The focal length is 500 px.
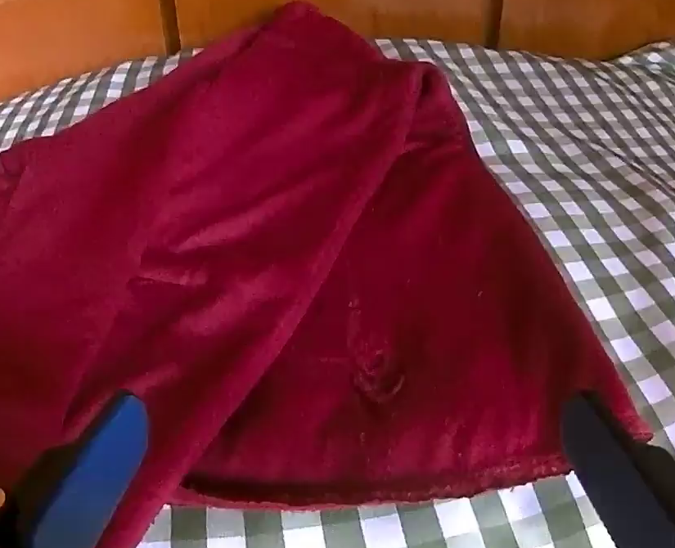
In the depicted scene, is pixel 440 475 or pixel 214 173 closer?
pixel 440 475

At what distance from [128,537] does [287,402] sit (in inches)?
3.51

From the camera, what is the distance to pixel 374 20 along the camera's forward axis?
56.6 centimetres

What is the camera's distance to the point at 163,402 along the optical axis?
0.676 feet

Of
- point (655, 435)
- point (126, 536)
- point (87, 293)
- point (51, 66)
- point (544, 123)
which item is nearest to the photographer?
point (126, 536)

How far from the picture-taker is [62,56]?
21.06 inches

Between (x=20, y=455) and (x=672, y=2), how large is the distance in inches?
34.59

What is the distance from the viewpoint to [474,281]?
10.06 inches

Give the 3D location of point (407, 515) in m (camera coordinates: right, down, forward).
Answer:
(0.027, 0.095, 0.180)

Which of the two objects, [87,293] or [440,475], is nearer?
[440,475]

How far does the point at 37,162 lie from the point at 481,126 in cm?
36.8

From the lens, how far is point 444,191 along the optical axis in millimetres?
309

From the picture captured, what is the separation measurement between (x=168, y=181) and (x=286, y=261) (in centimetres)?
11.1

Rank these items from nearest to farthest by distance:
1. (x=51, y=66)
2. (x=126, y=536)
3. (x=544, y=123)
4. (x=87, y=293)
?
(x=126, y=536)
(x=87, y=293)
(x=544, y=123)
(x=51, y=66)

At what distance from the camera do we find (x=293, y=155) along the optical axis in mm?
334

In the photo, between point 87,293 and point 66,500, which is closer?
point 66,500

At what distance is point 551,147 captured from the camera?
399 mm

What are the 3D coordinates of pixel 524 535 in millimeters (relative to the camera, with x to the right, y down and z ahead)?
(74, 106, 174)

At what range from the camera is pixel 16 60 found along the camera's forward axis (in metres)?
0.523

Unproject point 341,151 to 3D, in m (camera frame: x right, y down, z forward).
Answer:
(0.003, -0.083, 0.335)

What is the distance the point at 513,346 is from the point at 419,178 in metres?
0.140

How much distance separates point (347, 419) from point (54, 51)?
1.966 feet

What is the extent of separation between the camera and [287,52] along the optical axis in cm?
42.9
